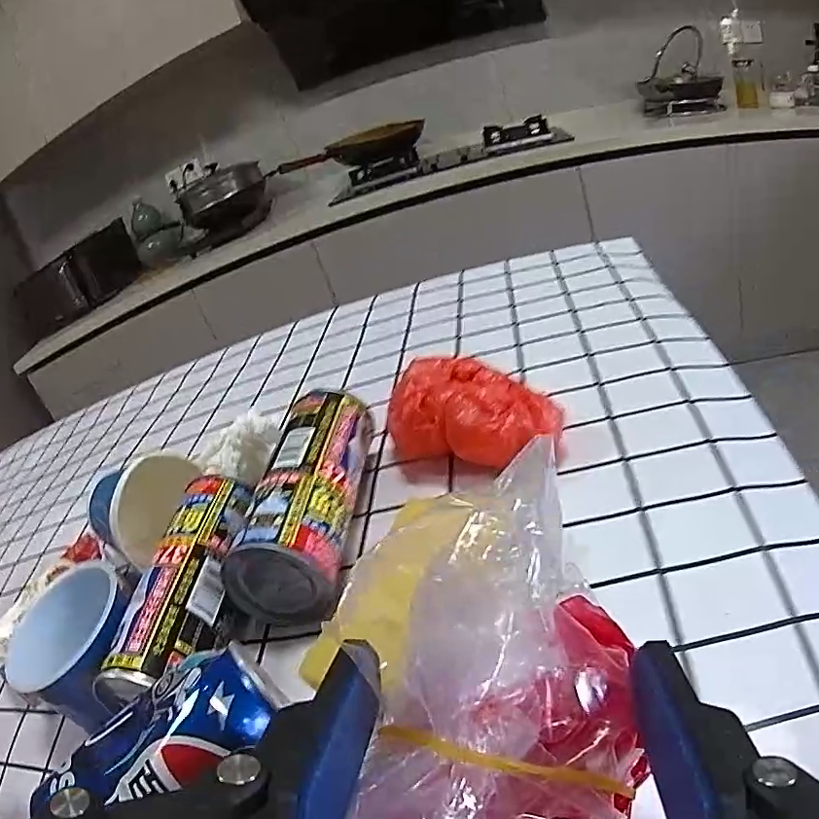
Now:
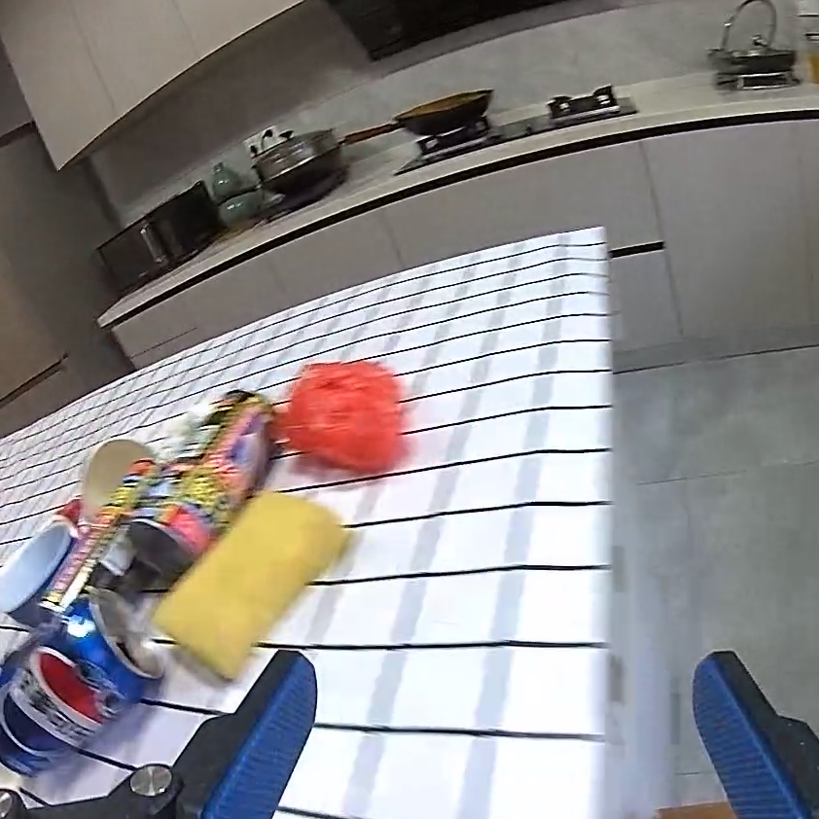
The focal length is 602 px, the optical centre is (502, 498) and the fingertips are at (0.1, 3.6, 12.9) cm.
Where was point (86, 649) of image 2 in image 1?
[244, 728]
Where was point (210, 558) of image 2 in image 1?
[374, 586]
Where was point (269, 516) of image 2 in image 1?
[444, 528]
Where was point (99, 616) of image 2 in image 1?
[251, 677]
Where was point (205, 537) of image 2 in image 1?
[336, 563]
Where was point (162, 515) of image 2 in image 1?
[285, 536]
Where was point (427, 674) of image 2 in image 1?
[737, 663]
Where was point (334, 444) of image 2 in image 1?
[493, 441]
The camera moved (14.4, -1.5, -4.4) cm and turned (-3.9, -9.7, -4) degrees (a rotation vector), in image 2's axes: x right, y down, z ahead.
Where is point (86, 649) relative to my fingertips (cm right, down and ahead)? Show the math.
In image 1: (244, 728)
Lens distortion: too large to triangulate
Depth by eye ≈ 23.0 cm
Right of the camera ≈ -19.9 cm
Down from the camera ≈ 7.2 cm
From the fingertips = (right, down, depth) - fingertips = (-19.9, 7.2, 23.0) - (0.1, 3.6, 12.9) = (-20.0, 3.6, 10.1) cm
Is that point where the fingertips would close? no
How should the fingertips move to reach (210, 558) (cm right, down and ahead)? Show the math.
In image 1: (374, 586)
Lens distortion: too large to triangulate
Depth by eye ≈ 29.4 cm
Right of the camera ≈ -15.6 cm
Down from the camera ≈ 3.2 cm
From the fingertips = (right, down, depth) - fingertips = (-15.6, 3.2, 29.4) - (0.1, 3.6, 12.9) = (-15.7, -0.4, 16.5) cm
Is that point where the fingertips would close? no
